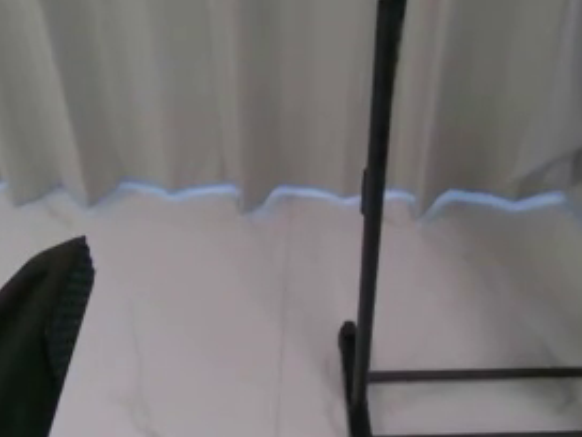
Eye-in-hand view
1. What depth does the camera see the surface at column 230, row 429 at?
Roughly 1.22 m from the viewpoint.
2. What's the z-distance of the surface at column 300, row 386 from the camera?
Depth: 1.29 m.
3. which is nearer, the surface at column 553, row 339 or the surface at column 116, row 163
The surface at column 553, row 339 is in front.
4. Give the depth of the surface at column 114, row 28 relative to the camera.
It's roughly 1.50 m from the lens.
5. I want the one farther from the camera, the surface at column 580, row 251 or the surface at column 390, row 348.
It's the surface at column 580, row 251.
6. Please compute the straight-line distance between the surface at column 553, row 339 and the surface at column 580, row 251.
That's roughly 0.31 m.
